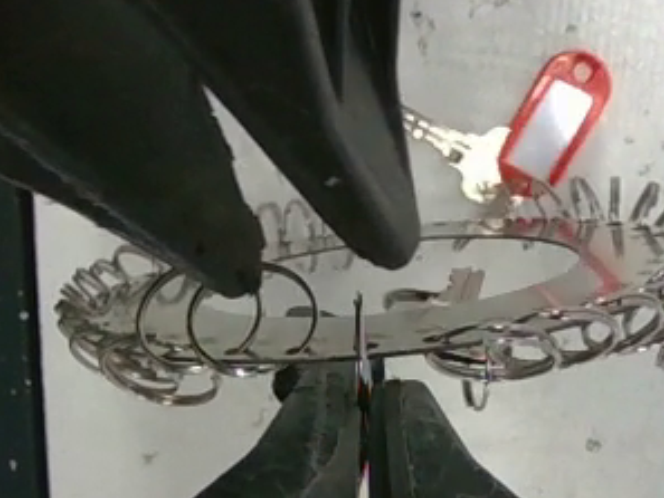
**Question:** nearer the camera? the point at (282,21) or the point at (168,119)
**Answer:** The point at (282,21) is closer to the camera.

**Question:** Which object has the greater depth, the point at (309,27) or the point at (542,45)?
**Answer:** That's the point at (542,45).

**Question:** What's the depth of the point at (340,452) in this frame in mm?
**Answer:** The depth is 114 millimeters.

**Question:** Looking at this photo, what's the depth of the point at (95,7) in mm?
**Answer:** Estimated at 119 millimeters.

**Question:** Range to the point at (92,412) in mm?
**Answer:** Approximately 349 millimeters.

